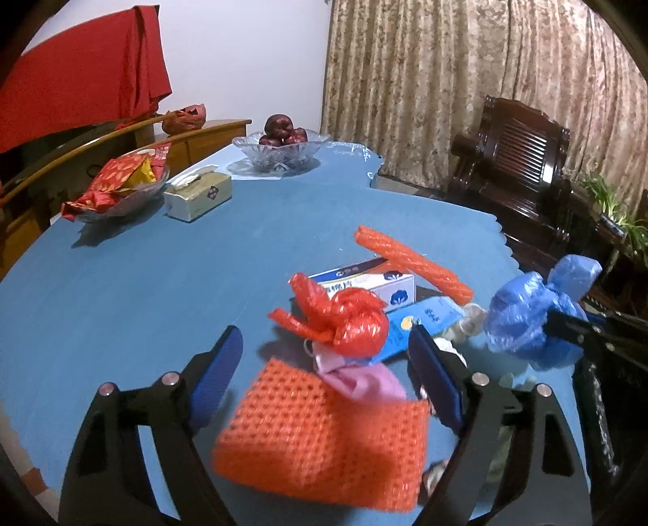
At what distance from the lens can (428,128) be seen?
1775 mm

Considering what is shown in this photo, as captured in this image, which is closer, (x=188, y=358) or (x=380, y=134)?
(x=188, y=358)

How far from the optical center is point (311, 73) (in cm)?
186.9

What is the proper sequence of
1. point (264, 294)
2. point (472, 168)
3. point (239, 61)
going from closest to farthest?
1. point (264, 294)
2. point (472, 168)
3. point (239, 61)

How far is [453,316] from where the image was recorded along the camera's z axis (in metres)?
0.207

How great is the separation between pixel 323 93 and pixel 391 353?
105.65 inches

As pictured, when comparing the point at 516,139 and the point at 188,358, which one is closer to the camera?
the point at 188,358

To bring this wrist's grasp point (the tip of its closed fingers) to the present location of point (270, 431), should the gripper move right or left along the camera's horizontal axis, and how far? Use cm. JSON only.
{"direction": "left", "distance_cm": 3.7}

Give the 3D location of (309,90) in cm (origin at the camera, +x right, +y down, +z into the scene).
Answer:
(-16.6, -169.7, 197.9)

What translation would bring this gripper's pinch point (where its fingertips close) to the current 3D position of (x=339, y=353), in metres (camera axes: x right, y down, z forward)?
(0.010, 0.029, 0.043)

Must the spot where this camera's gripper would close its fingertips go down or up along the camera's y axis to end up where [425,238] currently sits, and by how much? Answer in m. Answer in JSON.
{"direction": "up", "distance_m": 0.080}

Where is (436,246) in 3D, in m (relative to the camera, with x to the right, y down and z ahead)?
(0.177, -0.032, 0.374)

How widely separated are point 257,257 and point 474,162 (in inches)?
51.89

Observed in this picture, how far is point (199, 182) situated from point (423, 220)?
1.386 ft

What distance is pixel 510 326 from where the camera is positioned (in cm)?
14.4

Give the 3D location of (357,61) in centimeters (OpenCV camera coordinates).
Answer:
(29.1, -192.5, 174.4)

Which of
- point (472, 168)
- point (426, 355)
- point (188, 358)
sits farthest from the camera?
point (472, 168)

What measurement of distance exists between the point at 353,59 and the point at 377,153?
101.7 centimetres

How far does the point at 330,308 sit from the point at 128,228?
0.475m

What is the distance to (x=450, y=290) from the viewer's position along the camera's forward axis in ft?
0.748

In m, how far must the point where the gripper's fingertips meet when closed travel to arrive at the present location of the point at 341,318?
0.044

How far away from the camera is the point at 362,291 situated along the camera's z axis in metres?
0.195

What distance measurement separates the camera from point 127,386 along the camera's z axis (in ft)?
0.537

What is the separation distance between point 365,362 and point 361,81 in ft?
8.107

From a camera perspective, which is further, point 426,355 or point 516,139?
point 516,139

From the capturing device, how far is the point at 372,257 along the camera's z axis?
342mm

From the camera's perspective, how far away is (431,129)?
1761 millimetres
